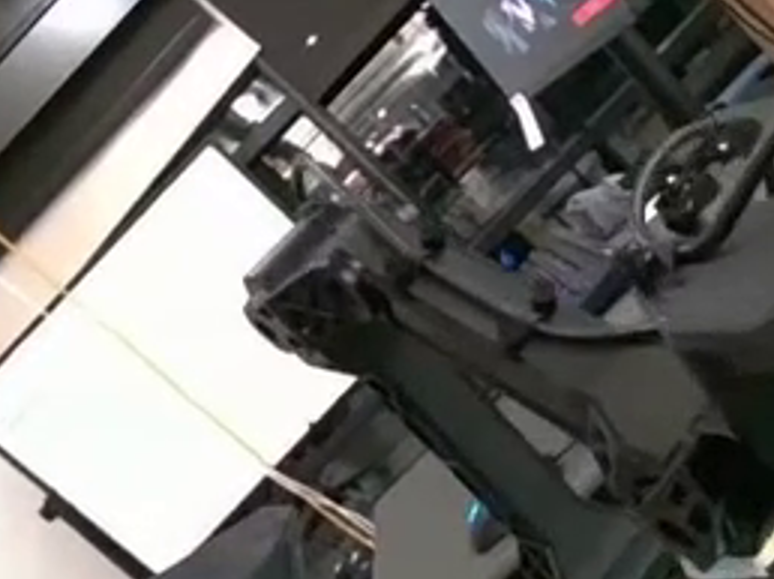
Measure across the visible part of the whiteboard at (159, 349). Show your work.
Physical span ≈ 85.6 cm
Edges: (84, 278), (278, 461)
Span in pixels = √((278 − 84)² + (461 − 278)²) = 267 px
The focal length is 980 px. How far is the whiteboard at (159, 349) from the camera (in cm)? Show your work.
Distance from the camera = focal length × physical span ÷ span in pixels = 980 × 85.6 ÷ 267 = 314.2 cm
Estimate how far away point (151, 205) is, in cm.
312.5
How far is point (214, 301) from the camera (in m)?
3.155
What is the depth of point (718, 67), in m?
2.622
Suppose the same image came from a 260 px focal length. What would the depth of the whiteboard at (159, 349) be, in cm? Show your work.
Distance from the camera = focal length × physical span ÷ span in pixels = 260 × 85.6 ÷ 267 = 83.4 cm
